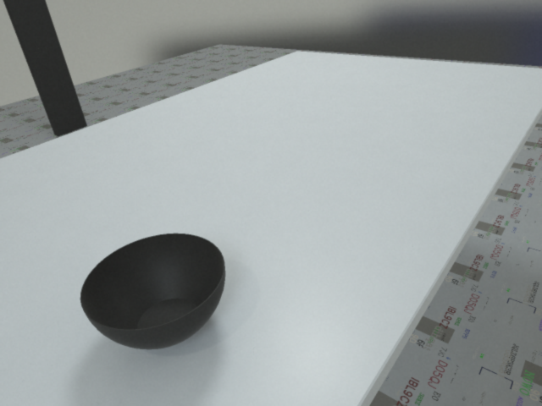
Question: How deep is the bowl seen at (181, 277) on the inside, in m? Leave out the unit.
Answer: 0.07

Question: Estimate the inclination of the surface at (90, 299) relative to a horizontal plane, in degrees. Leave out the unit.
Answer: 77

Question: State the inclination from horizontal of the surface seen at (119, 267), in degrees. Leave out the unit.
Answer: 73

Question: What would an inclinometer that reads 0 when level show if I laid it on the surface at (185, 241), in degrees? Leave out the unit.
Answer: 82

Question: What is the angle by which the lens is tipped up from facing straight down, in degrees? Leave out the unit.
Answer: 59

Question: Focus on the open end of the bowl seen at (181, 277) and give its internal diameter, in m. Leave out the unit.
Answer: 0.14

